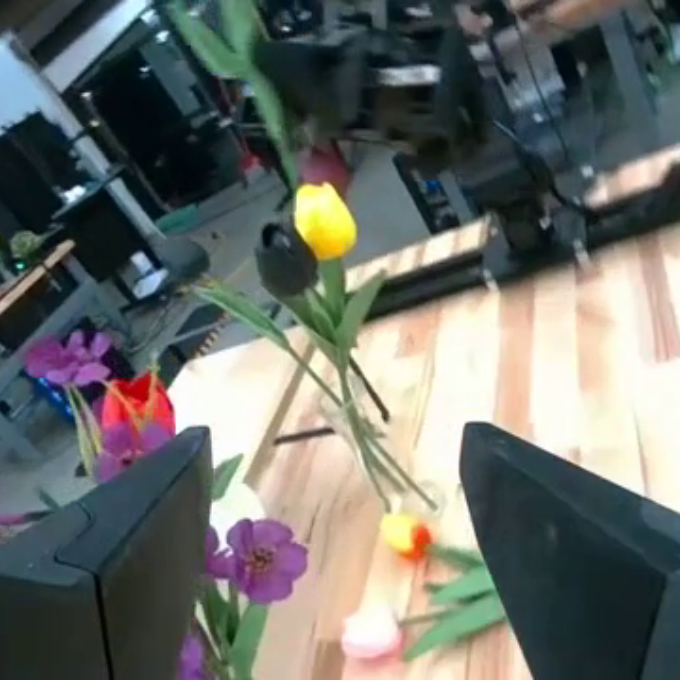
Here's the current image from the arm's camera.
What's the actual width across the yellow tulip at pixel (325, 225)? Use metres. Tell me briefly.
roughly 0.032 m

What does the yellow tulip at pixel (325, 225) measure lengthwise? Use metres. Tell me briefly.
About 0.045 m.

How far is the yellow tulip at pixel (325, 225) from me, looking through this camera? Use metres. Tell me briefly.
Roughly 0.351 m from the viewpoint.

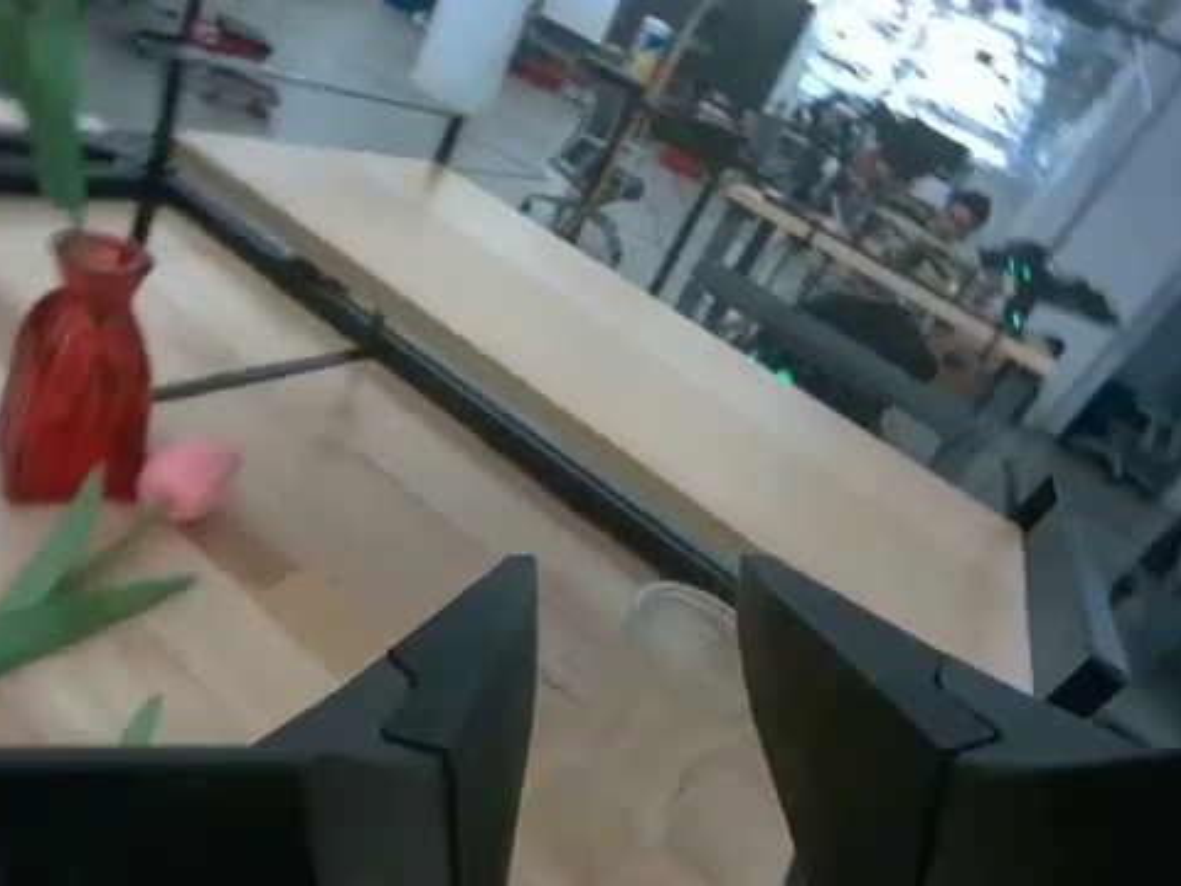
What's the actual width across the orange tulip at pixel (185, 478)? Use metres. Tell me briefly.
roughly 0.034 m

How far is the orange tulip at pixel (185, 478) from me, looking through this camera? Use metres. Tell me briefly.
Roughly 0.349 m from the viewpoint.

